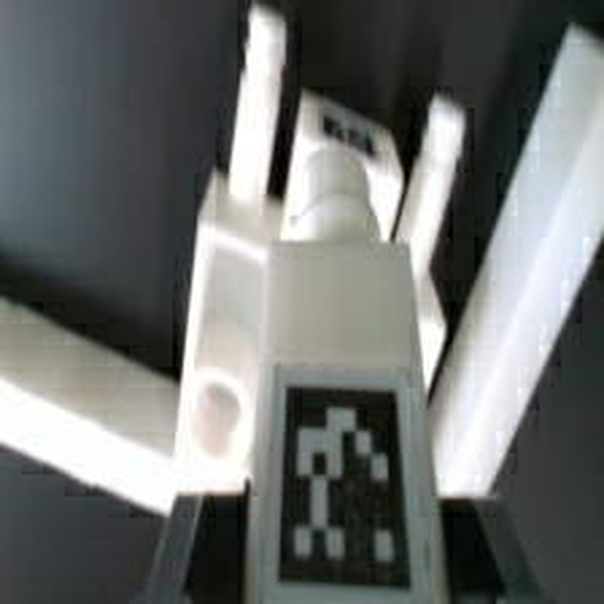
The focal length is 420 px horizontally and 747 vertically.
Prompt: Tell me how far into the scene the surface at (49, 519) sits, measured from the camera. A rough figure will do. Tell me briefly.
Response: Roughly 24 cm.

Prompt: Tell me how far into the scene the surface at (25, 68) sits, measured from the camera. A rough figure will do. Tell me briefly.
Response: Roughly 17 cm.

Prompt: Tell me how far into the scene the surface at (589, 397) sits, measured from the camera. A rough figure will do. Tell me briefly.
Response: Roughly 21 cm.

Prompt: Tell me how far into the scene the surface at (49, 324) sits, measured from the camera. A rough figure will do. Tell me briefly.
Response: Roughly 20 cm.

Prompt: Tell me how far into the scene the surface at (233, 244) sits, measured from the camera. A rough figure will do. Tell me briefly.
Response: Roughly 17 cm.

